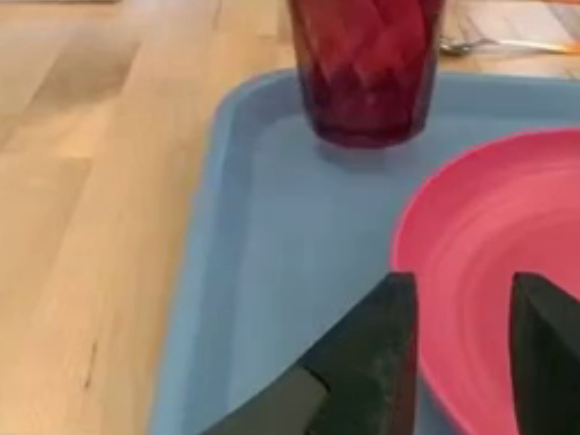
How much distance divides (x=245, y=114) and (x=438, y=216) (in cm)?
13.2

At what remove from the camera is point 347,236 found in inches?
13.74

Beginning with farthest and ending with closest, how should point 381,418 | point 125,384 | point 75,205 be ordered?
1. point 75,205
2. point 125,384
3. point 381,418

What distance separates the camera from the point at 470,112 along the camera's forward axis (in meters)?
0.446

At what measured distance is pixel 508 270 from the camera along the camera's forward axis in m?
0.315

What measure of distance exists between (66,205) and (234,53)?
20.2 centimetres

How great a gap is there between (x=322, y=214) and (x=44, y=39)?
271 millimetres

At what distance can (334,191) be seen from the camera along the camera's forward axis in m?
0.378

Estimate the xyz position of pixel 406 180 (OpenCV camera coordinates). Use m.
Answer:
(0.064, -0.020, 0.390)

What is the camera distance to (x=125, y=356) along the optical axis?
0.289 m

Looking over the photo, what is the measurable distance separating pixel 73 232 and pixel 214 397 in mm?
127

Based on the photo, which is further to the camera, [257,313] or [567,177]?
[567,177]

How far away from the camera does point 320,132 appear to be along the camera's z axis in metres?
0.381

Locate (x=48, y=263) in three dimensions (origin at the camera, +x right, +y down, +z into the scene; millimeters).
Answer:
(-101, 19, 332)

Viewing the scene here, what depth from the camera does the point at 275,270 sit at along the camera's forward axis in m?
0.327

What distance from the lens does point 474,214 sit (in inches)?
12.97

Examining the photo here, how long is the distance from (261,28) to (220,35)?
0.110 ft

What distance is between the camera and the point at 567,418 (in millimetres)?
76

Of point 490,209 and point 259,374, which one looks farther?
point 490,209

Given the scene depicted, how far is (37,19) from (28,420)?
36.8cm

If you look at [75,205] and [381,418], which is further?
[75,205]

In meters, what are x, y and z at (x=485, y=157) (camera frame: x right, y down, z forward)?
(0.093, -0.028, 0.337)

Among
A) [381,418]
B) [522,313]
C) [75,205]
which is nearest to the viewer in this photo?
[381,418]
